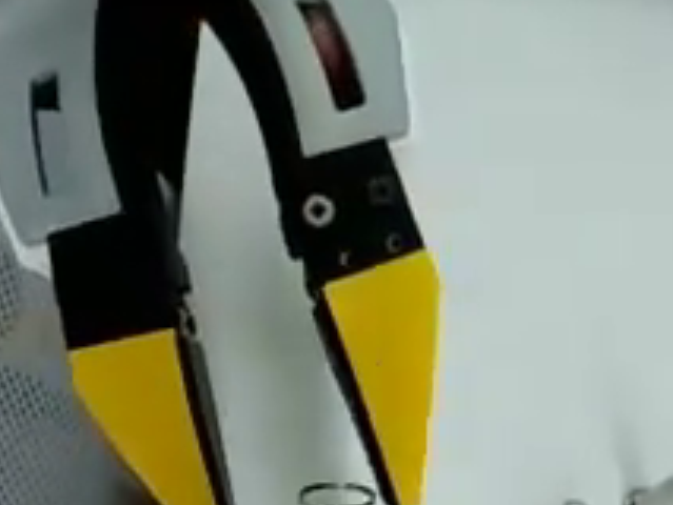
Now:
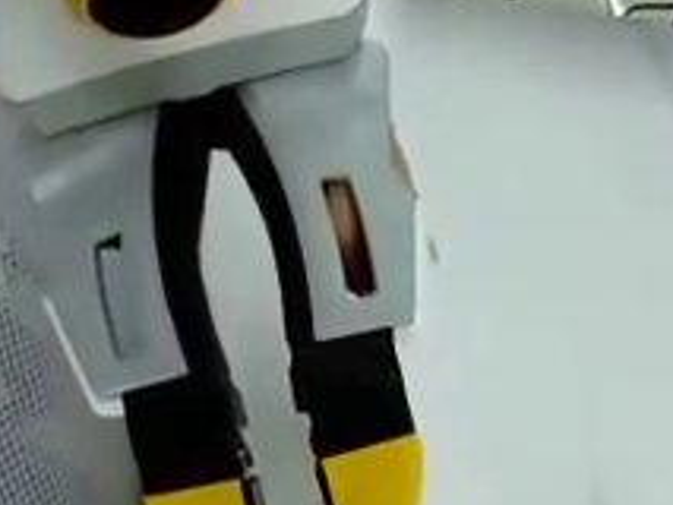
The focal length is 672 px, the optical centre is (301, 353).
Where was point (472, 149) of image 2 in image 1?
[469, 52]
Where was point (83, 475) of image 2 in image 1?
[67, 394]
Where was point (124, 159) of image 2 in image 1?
out of view
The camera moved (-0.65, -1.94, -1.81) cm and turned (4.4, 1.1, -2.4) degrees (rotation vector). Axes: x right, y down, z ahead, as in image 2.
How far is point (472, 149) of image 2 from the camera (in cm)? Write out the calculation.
Same point in image 1: (469, 52)
Lens distortion: too large to triangulate
Depth by eye ~ 38.3 cm
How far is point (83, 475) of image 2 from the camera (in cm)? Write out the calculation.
Same point in image 1: (67, 394)
Lens distortion: too large to triangulate
Depth by eye ~ 26.6 cm
